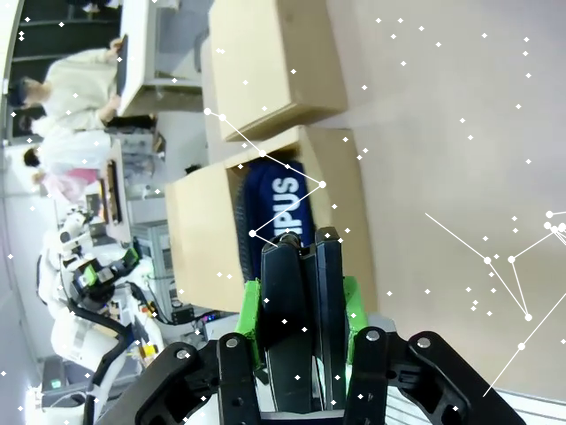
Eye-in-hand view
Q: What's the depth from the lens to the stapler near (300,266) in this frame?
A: Approximately 0.13 meters.
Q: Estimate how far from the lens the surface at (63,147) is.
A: Approximately 3.09 meters.
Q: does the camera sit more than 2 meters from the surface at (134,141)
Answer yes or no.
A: Yes.
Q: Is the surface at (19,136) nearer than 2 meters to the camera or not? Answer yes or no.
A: No.
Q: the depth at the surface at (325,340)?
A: Approximately 0.13 meters.
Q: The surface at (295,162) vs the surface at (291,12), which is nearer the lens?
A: The surface at (291,12).
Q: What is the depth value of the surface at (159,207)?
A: Approximately 3.10 meters.
